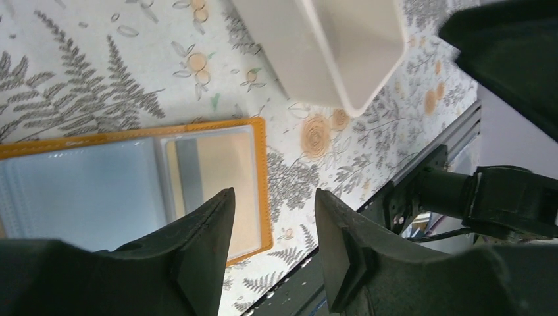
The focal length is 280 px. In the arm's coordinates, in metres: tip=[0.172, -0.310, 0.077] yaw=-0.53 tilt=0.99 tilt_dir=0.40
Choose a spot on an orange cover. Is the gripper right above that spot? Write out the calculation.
Orange cover: at (25, 148)
Where the gripper would land: (224, 180)
Offset right in the image ≈ -0.097 m
Offset up in the image ≈ 0.027 m
Image right, in the arm's axes = (cos(yaw), sin(yaw)) = (cos(-0.53), sin(-0.53)) = (0.863, -0.506)
Image up, in the arm's axes = (-sin(yaw), cos(yaw)) = (0.506, 0.863)
Move = offset right * image right + offset up * image up = -0.097 * (0.863, -0.506) + 0.027 * (0.506, 0.863) = (-0.070, 0.072) m
New position = tip + move = (0.172, -0.310) + (-0.070, 0.072) = (0.102, -0.238) m
Distance to move = sqrt((-0.070)^2 + 0.072^2) = 0.100 m
Lined up (within 0.02 m)? 0.100 >= 0.02, so no
